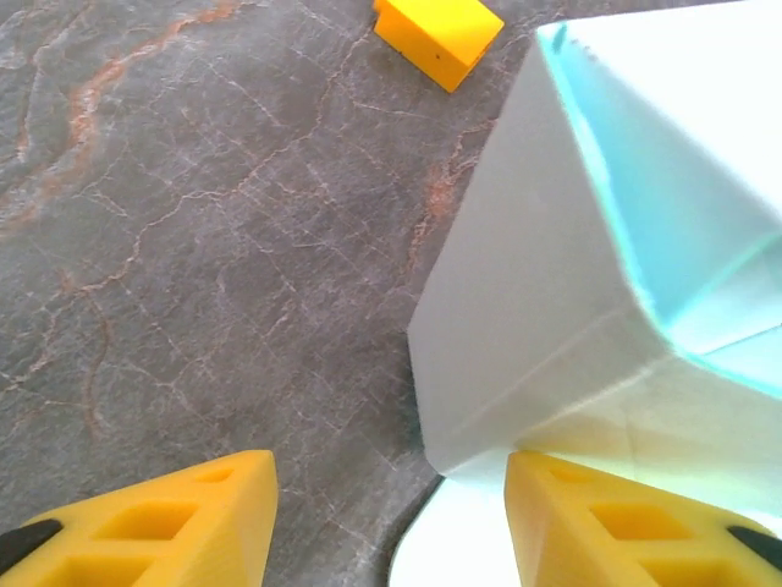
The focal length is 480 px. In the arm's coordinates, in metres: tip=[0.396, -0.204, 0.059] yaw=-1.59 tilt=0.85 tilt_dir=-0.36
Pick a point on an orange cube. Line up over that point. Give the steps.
Orange cube: pixel (436, 33)
Going straight down, the gripper lands at: (335, 470)
Offset right in the picture ≈ 0.028 m
Offset up in the picture ≈ 0.148 m
Picture right, in the arm's axes = (cos(yaw), sin(yaw)) = (cos(-1.59), sin(-1.59)) = (-0.019, -1.000)
Picture up, in the arm's axes = (-sin(yaw), cos(yaw)) = (1.000, -0.019)
Move = offset right * picture right + offset up * picture up = 0.028 * (-0.019, -1.000) + 0.148 * (1.000, -0.019) = (0.147, -0.031) m
Target = tip + move = (0.396, -0.204) + (0.147, -0.031) = (0.543, -0.235) m
Length of the move = sqrt(0.147^2 + (-0.031)^2) = 0.150 m
Lined up already (within 0.02 m)? 0.150 >= 0.02, so no
